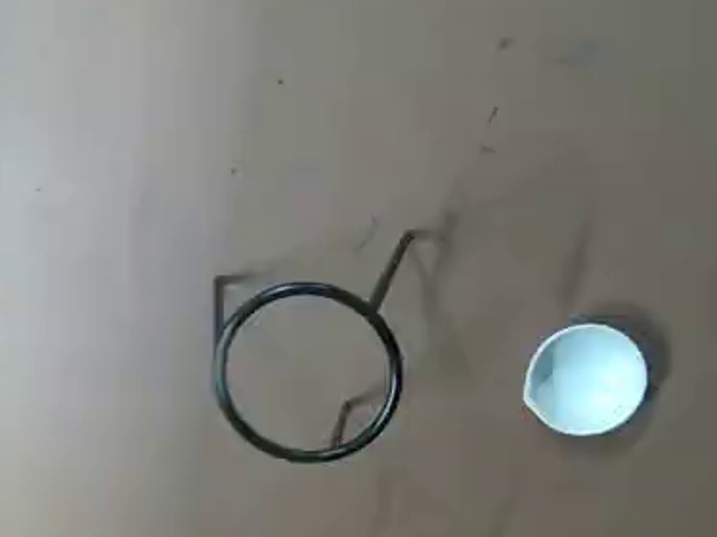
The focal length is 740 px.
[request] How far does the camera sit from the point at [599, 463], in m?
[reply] Maybe 0.447 meters.
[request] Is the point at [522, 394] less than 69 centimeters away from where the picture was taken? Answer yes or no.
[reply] Yes
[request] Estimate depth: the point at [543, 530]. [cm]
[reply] About 45.7 centimeters.
